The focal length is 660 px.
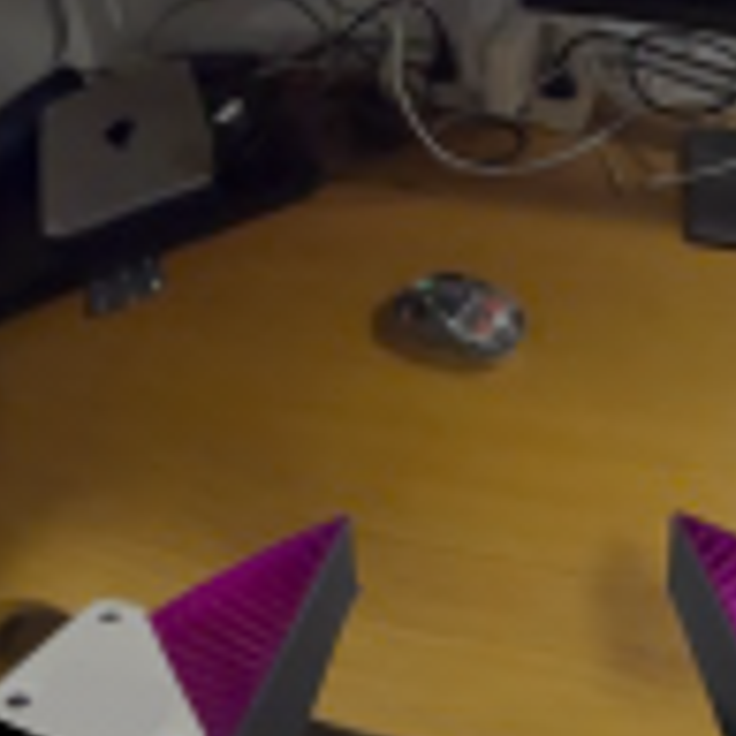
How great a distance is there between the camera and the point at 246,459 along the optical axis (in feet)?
1.426

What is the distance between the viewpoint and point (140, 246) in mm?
563

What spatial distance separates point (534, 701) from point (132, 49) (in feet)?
3.137

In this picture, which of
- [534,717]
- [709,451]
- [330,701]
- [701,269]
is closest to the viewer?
[534,717]

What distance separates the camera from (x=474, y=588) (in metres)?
0.358

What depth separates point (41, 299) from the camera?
556 mm

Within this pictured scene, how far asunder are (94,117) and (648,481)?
0.635 m

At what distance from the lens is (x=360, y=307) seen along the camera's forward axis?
507mm

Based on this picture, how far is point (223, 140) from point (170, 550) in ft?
1.145

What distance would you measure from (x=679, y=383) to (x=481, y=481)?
0.506 ft

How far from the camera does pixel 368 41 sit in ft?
2.371

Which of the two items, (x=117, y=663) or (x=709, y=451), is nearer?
(x=117, y=663)

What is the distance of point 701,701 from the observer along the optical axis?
288 mm

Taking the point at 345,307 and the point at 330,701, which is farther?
the point at 345,307

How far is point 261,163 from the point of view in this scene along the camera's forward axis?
580 millimetres

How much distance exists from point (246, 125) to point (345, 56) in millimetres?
244

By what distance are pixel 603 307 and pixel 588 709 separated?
293 mm

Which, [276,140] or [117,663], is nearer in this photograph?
[117,663]

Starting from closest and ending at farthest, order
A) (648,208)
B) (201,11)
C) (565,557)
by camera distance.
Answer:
(565,557)
(648,208)
(201,11)

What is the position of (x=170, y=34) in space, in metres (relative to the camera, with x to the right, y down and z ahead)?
(-0.305, -0.454, 0.834)

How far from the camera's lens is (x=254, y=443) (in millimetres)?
441

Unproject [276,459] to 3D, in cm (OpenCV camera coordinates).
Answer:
(-6.1, 6.0, 43.2)

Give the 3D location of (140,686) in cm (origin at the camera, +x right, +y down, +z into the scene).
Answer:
(-4.0, 5.2, 9.4)
